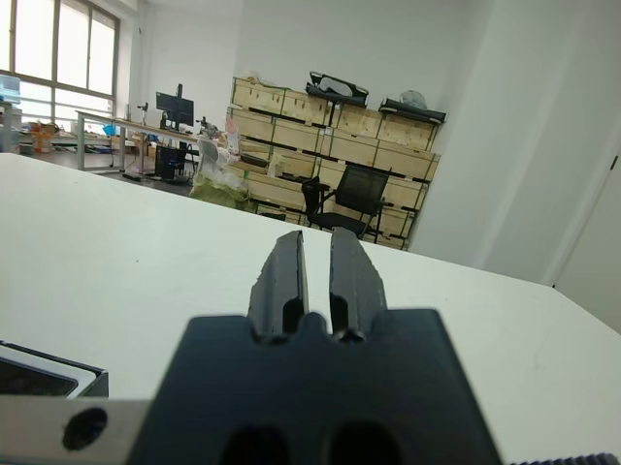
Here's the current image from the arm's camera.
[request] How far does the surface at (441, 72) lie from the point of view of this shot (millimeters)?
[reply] about 2487 mm
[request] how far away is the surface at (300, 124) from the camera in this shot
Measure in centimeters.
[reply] about 257.5 cm
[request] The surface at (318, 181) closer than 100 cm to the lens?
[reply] no
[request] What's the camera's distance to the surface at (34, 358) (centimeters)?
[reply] about 16.3 cm
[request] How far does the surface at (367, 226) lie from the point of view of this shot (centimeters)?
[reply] about 225.4 cm
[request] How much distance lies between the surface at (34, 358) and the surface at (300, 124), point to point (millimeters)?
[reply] about 2684 mm
